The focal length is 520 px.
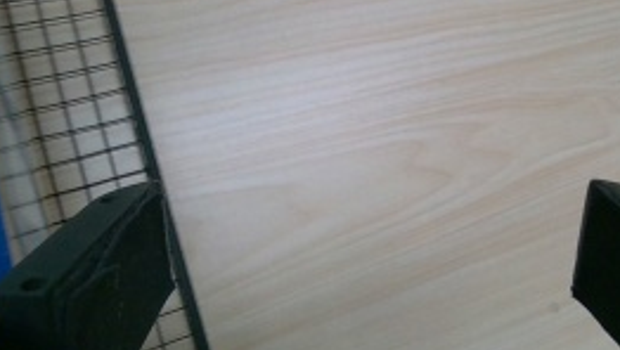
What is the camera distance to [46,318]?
0.210 feet

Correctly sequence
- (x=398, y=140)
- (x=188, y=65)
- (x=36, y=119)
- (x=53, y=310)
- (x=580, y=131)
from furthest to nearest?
1. (x=580, y=131)
2. (x=398, y=140)
3. (x=188, y=65)
4. (x=36, y=119)
5. (x=53, y=310)

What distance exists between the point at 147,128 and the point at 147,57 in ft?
0.113

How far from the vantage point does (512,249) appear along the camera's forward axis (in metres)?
0.277

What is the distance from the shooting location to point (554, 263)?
282mm

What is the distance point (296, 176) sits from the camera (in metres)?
0.254

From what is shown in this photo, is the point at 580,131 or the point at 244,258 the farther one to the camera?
the point at 580,131

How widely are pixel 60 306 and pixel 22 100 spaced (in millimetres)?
195

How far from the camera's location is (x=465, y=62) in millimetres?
287

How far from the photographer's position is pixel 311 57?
26.5cm

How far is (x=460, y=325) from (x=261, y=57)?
0.170 m

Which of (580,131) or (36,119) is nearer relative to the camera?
(36,119)

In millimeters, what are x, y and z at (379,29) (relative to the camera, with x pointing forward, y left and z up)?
(277, -38, 79)

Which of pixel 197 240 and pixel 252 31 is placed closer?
pixel 197 240

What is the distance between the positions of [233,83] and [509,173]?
0.519ft

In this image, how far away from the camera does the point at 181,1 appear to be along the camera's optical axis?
253mm

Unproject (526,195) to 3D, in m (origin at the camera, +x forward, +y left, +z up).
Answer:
(0.284, -0.121, -0.011)

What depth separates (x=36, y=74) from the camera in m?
0.231

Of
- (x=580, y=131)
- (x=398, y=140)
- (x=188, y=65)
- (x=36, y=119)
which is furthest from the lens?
(x=580, y=131)

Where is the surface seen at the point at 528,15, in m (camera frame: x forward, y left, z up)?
(0.303, -0.131, 0.095)

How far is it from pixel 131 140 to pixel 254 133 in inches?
2.24

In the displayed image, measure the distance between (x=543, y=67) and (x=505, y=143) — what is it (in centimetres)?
5.6

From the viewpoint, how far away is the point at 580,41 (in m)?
0.309
